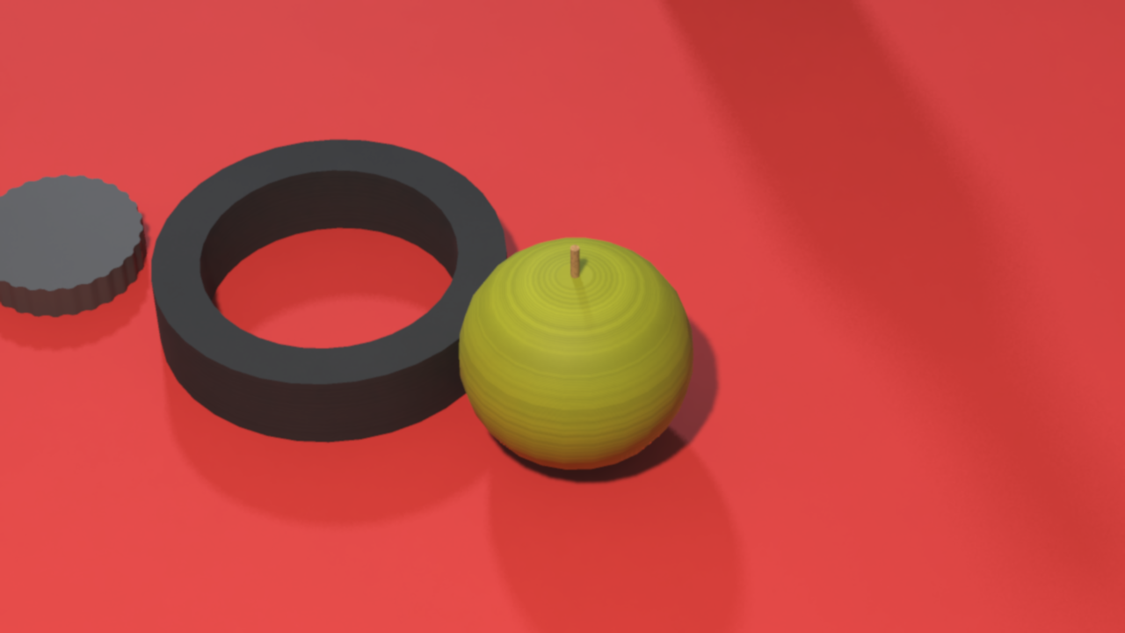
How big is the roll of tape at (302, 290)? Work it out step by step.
True size ~ 9.4 cm
Opposite edges: (153, 290), (476, 290)
Size in pixels = 476 - 153 = 323 px
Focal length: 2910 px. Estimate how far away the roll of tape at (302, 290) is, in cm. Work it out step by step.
Depth = focal length * true size / size in pixels = 2910 * 9.4 / 323 = 84.7 cm
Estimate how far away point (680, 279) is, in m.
0.883
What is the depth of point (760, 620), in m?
0.788
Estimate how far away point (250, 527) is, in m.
0.814
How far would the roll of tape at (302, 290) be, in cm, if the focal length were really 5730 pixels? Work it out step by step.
Depth = focal length * true size / size in pixels = 5730 * 9.4 / 323 = 166.8 cm
